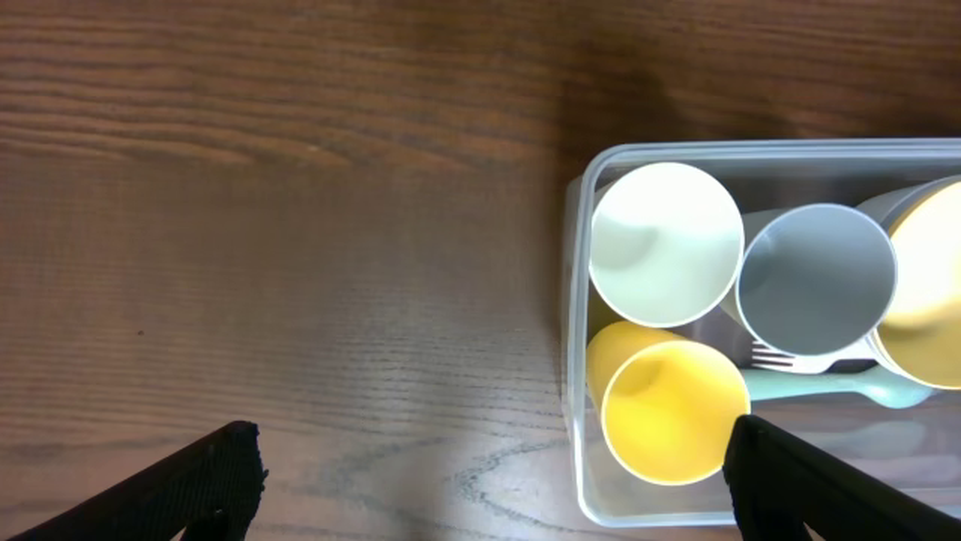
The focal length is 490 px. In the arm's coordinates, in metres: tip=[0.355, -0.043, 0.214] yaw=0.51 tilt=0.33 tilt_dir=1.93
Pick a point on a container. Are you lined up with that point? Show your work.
Container: pixel (898, 444)
Spot straight below the gripper: (465, 277)
Error right in the picture ~ 0.314 m
Error up in the picture ~ -0.122 m
Picture right, in the arm's axes = (cos(yaw), sin(yaw)) = (cos(0.51), sin(0.51)) = (0.873, 0.488)
Picture up, in the arm's axes = (-sin(yaw), cos(yaw)) = (-0.488, 0.873)
Move = error right * picture right + error up * picture up = 0.314 * (0.873, 0.488) + (-0.122) * (-0.488, 0.873) = (0.334, 0.047) m
Target = tip + move = (0.355, -0.043) + (0.334, 0.047) = (0.689, 0.004) m
Length of the move = sqrt(0.334**2 + 0.047**2) = 0.337 m
Lined up (within 0.02 m)? 0.337 >= 0.02, so no
